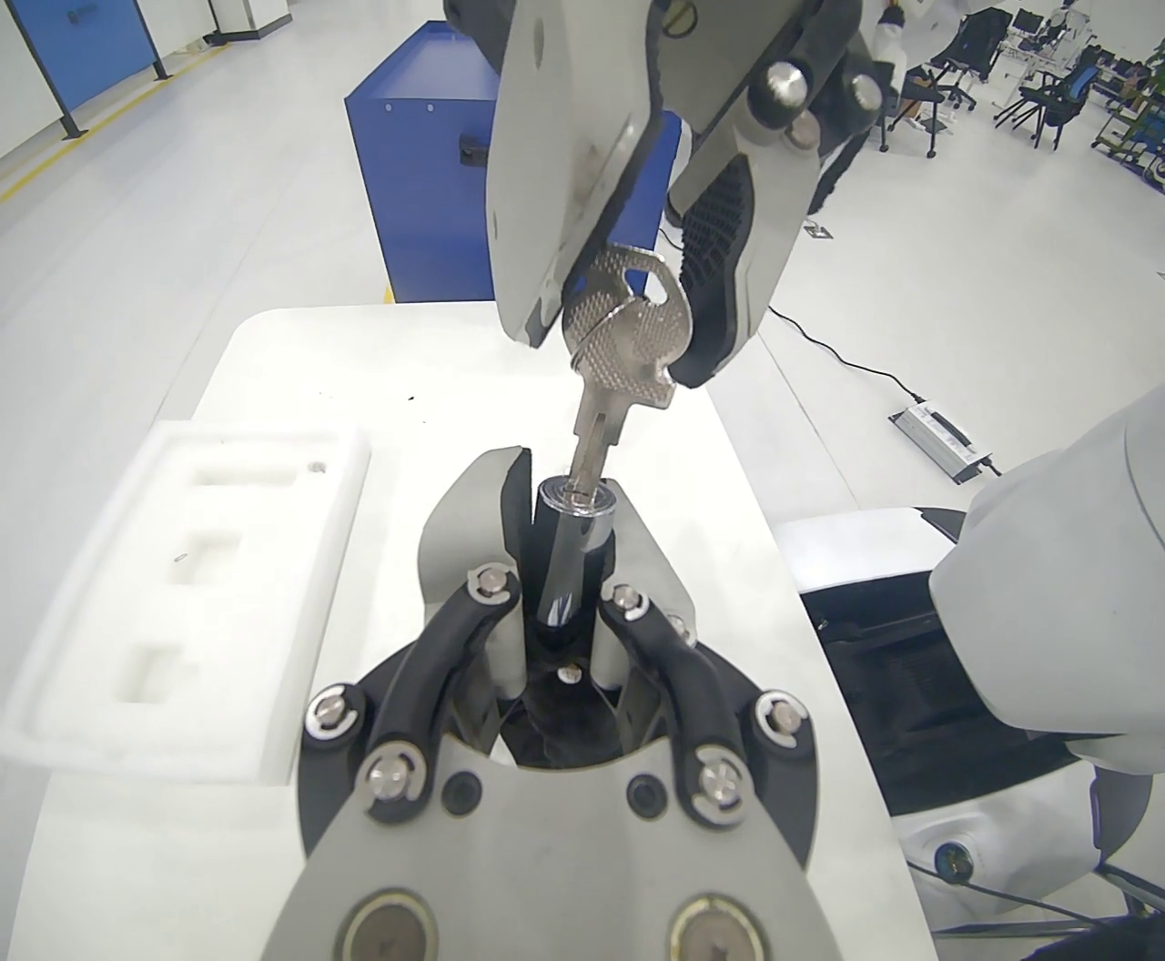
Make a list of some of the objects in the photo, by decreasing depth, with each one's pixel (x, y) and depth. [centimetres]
silver power adapter: [930, 430]; 129.3 cm
blue metal cabinet: [420, 123]; 50.3 cm
white foam tray: [182, 640]; 30.6 cm

